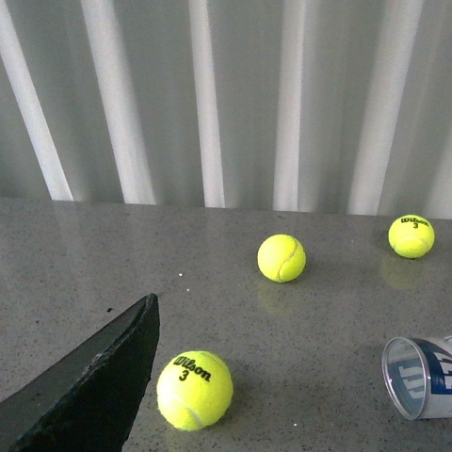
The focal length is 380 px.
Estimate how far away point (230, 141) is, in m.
0.65
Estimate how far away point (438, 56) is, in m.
0.58
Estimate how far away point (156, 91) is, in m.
0.62
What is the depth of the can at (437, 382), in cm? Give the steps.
Real size: about 6.8 cm
Opposite edges: (435, 338), (439, 418)
Size in the image = sqrt((439 - 435)^2 + (418 - 338)^2) = 80 px
Depth = focal length * real size / size in the image = 380 * 6.8 / 80 = 32.3 cm
